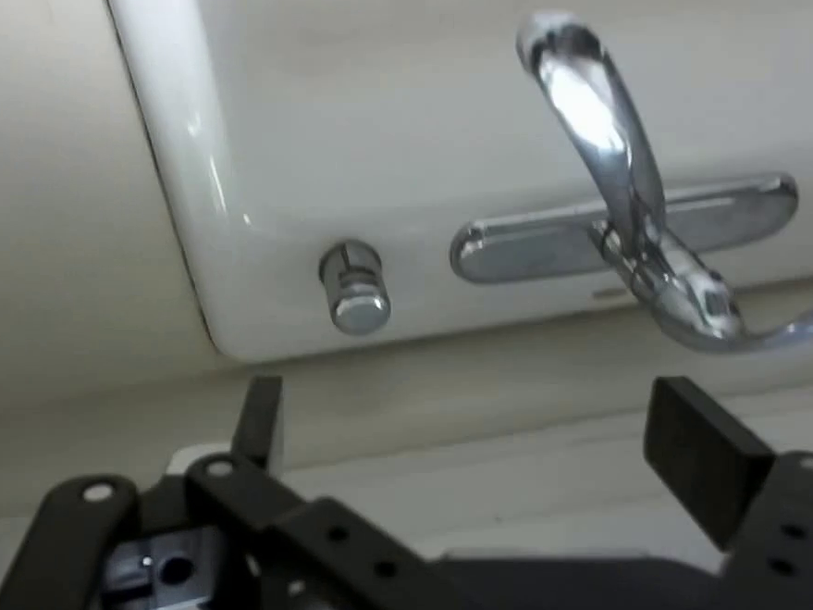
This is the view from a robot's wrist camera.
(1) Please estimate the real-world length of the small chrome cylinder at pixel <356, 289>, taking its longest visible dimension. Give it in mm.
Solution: 69 millimetres
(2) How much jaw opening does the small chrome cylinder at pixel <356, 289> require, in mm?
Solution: 39 millimetres
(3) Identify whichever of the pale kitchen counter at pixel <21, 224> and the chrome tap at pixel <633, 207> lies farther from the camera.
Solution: The pale kitchen counter
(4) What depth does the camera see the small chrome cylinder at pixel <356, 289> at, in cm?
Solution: 44.3 centimetres
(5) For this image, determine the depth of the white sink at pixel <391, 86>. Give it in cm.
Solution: 40.9 centimetres
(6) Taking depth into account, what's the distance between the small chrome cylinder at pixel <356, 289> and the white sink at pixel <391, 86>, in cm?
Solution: 12.7 centimetres
